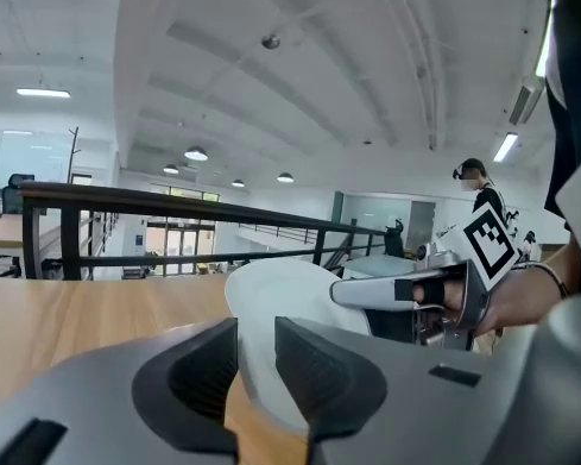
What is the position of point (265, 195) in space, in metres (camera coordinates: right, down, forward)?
(-1.100, -1.662, 7.959)

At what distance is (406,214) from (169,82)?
8184mm

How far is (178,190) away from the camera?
6.502 meters

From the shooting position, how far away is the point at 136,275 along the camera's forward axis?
18.992ft

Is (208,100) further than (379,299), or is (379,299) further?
(208,100)

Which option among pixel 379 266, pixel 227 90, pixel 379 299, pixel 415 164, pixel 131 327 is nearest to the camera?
pixel 379 299

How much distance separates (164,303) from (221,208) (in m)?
0.445

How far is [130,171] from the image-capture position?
5.128 metres

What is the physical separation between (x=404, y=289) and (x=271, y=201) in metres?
7.885

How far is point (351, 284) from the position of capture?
0.577 ft

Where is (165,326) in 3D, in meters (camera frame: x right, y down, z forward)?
(-0.239, 0.190, 0.281)

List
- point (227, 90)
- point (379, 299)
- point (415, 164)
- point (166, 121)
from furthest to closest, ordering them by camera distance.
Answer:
point (415, 164) → point (166, 121) → point (227, 90) → point (379, 299)

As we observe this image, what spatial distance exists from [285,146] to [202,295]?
21.556ft

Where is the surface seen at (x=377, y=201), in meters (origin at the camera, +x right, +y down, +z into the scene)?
(3.361, -1.169, 6.759)

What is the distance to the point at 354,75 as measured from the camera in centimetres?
264.9

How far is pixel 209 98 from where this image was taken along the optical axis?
3497 mm

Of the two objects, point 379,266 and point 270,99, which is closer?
point 379,266

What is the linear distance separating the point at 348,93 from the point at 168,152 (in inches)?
262.22

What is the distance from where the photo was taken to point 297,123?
4754mm

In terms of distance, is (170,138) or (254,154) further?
(254,154)

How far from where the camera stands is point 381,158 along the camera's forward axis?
5.368 metres

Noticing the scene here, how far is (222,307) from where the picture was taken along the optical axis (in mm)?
411

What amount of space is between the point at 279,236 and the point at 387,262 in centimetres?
659.6
